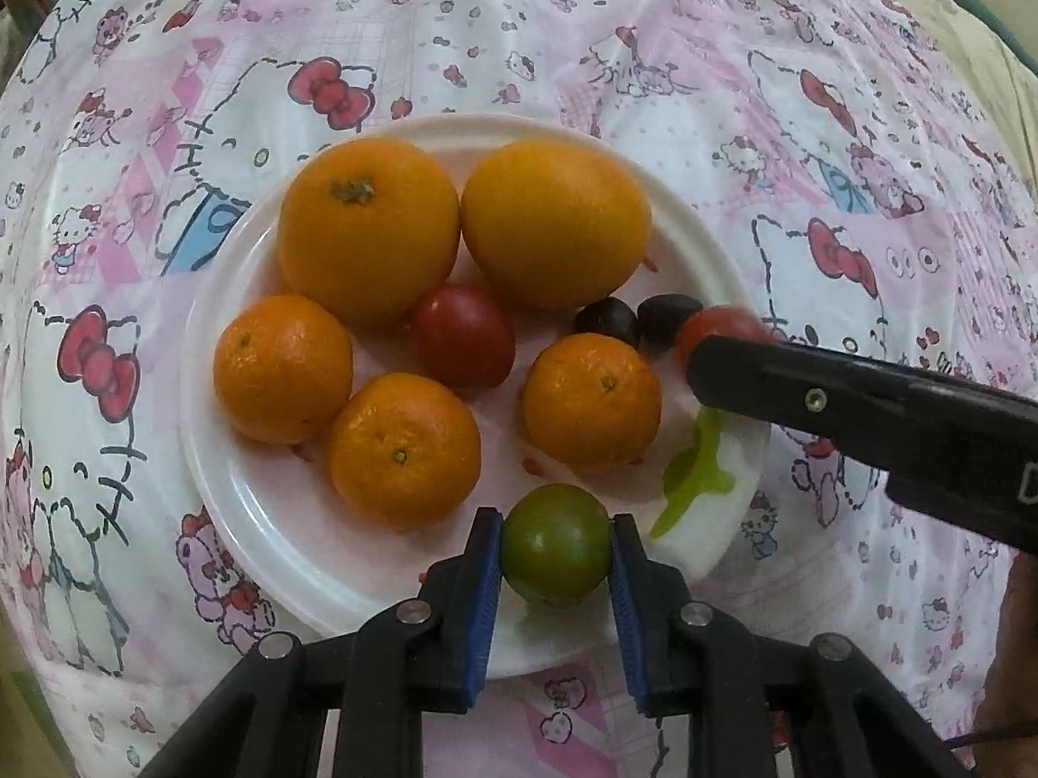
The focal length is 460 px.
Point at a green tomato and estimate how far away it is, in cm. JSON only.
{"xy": [556, 544], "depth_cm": 10.7}
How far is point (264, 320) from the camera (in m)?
0.10
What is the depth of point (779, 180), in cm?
19.3
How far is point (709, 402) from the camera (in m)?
0.12
